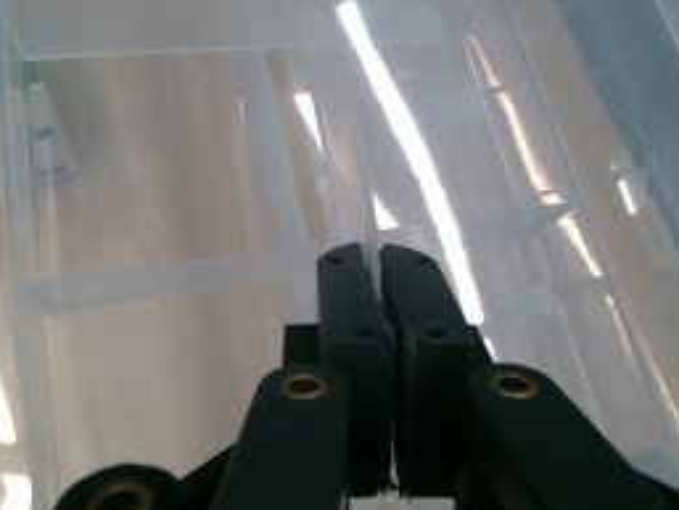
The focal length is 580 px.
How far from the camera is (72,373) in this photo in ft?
0.91

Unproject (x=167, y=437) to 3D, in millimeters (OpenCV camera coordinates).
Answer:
(-82, 87, 272)

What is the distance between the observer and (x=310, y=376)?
0.07m

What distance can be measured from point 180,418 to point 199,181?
0.420 feet

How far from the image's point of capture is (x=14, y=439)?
0.25 metres

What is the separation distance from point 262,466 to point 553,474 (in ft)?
0.09

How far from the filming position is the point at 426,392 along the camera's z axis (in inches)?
3.01

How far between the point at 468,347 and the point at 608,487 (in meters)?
0.03

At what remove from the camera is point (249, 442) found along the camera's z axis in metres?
0.06

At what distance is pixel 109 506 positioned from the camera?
0.183ft

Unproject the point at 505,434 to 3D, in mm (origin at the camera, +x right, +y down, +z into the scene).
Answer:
(18, 19, 63)

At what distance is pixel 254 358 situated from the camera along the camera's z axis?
0.978ft

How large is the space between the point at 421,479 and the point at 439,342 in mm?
20

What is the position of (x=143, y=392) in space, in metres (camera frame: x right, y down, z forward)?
(-0.096, 0.068, 0.280)

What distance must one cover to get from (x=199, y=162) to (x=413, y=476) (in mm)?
271

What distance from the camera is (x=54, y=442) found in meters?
0.26

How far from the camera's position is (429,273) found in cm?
9.7
